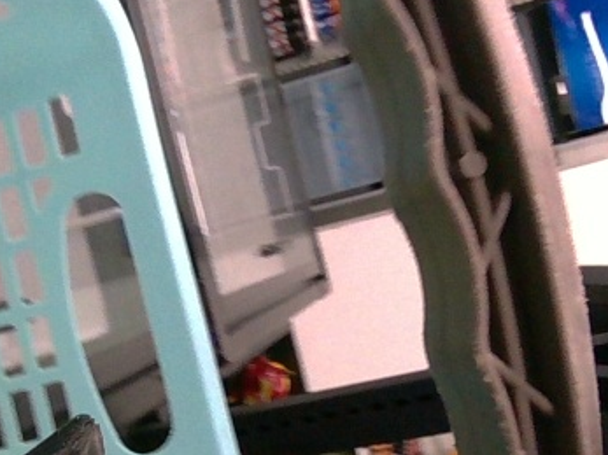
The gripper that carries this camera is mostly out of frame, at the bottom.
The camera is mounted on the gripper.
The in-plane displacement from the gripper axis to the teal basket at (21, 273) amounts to 0.129 meters left and 0.064 meters down.
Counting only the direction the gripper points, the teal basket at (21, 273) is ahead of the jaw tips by 0.174 meters.
